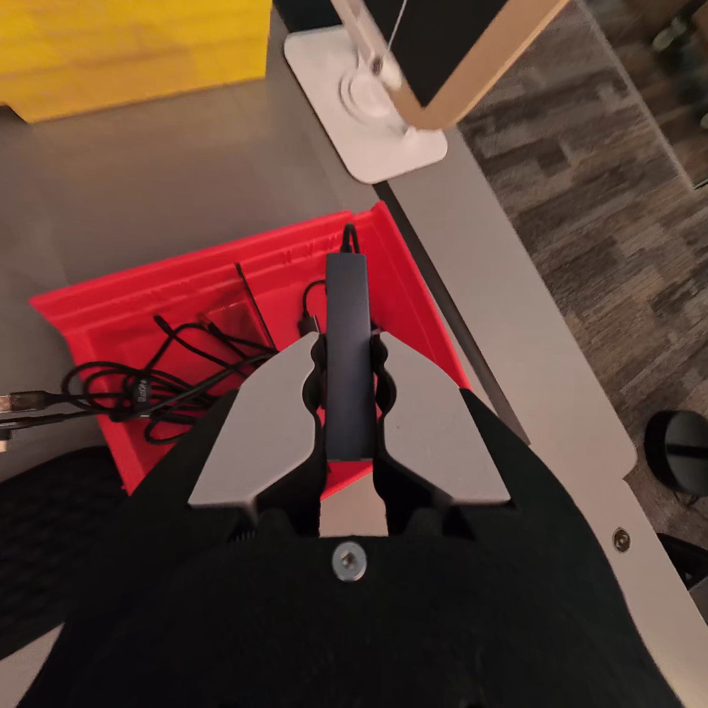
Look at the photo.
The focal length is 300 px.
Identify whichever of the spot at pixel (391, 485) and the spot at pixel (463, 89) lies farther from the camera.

the spot at pixel (463, 89)

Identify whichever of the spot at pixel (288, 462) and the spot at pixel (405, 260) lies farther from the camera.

the spot at pixel (405, 260)

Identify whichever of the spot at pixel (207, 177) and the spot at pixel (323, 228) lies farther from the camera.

the spot at pixel (207, 177)

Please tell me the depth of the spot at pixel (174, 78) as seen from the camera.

331 mm

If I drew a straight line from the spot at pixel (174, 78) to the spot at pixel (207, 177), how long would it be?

107 mm

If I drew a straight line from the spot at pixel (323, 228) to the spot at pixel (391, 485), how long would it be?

248 mm

